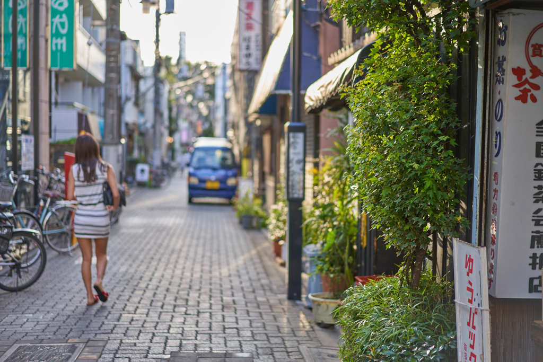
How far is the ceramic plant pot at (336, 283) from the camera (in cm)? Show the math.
Opposite edges: (321, 282), (349, 285)
Real span ≈ 32.0 cm
Span in the image = √((349 − 321)² + (285 − 282)²) = 28 px
Focal length ≈ 650 px
Distance = focal length × real span / span in the image = 650 × 32.0 / 28 = 742.9 cm
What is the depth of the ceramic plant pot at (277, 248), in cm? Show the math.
Opposite edges: (277, 239), (278, 257)
Real span ≈ 33.4 cm
Span in the image = √((278 − 277)² + (257 − 239)²) = 18 px
Distance = focal length × real span / span in the image = 650 × 33.4 / 18 = 1206.1 cm
